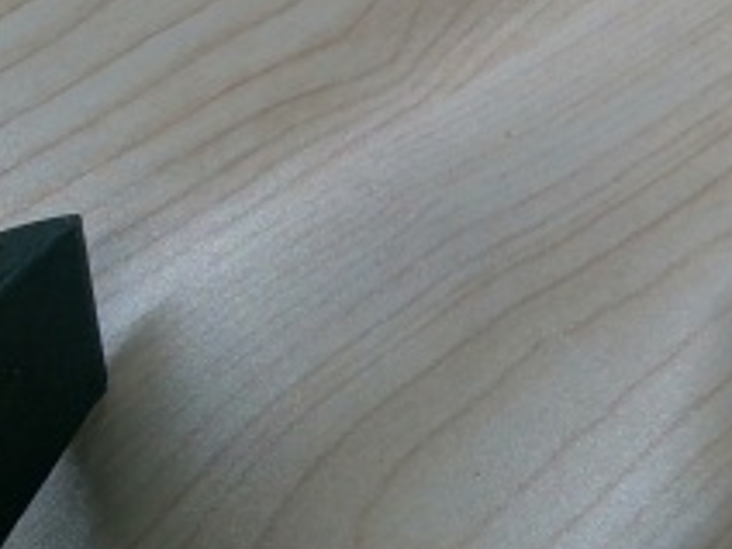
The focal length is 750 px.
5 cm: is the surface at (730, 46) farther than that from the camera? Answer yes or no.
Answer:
Yes
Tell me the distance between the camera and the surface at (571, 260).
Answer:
9.2 cm
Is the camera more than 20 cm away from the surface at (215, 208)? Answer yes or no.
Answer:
No
